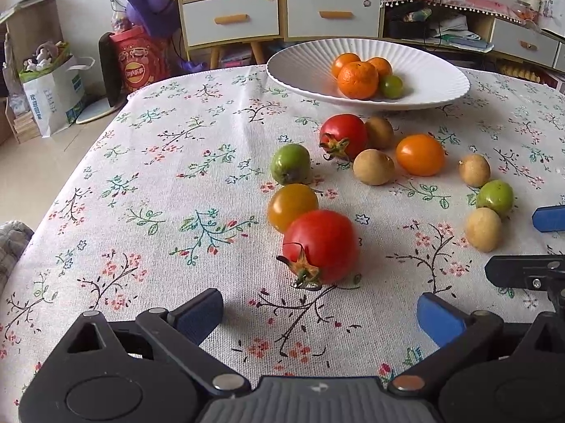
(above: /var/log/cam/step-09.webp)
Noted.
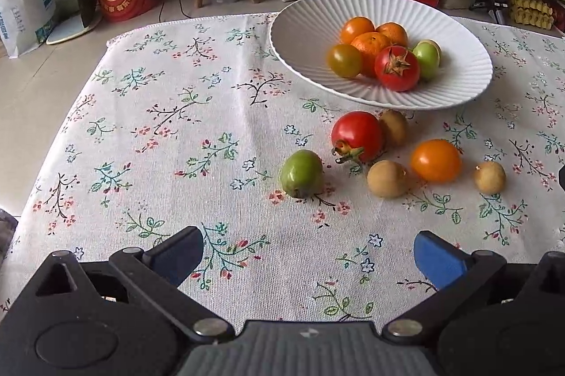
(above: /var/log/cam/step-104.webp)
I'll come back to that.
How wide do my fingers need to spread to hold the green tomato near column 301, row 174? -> 2.8 cm
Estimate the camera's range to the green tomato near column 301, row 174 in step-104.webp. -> 20.7 cm, roughly.
